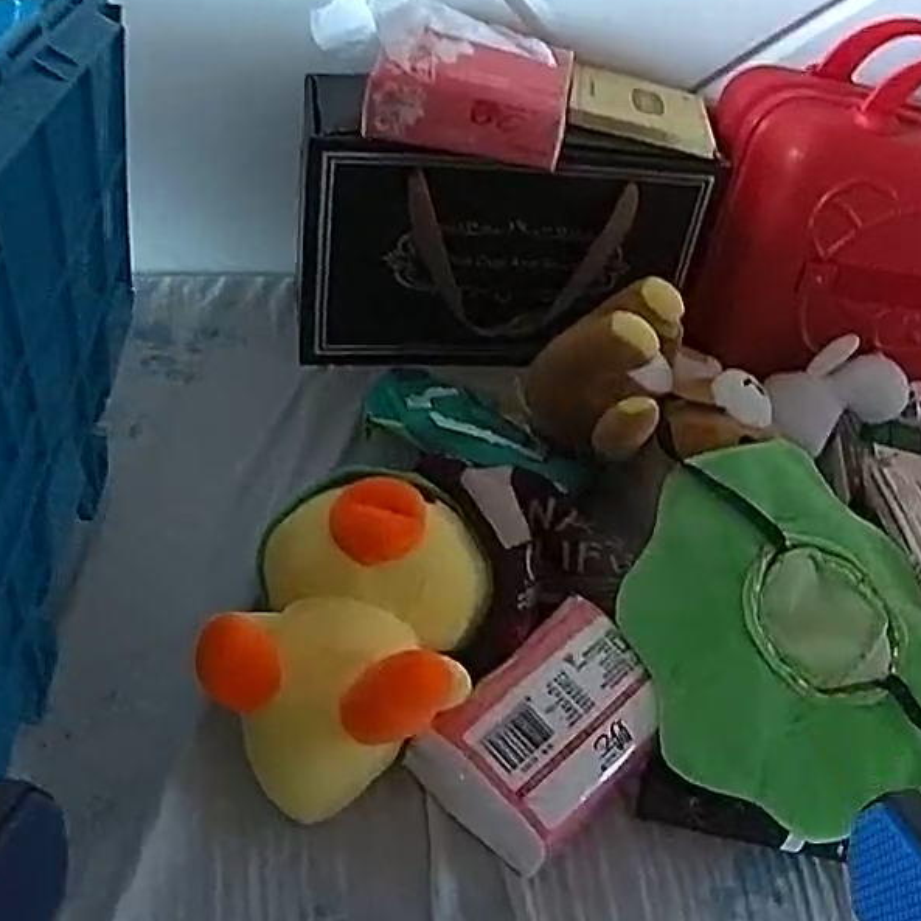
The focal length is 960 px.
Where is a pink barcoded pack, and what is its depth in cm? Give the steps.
Position in the image: (549, 735)
Opposite edges: (459, 824), (636, 659)
Size in pixels = √((636 - 459)² + (824 - 659)²) = 242 px
True size ≈ 11.6 cm
Distance from the camera = focal length · true size / size in pixels = 960 · 11.6 / 242 = 46.0 cm
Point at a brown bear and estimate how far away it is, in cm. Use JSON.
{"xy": [618, 385], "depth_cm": 51.6}
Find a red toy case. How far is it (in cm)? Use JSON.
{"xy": [898, 246], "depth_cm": 59.8}
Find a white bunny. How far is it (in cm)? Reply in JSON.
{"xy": [844, 385], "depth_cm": 63.5}
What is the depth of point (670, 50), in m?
0.652
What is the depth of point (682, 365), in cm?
54.2
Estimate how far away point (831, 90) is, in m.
0.582
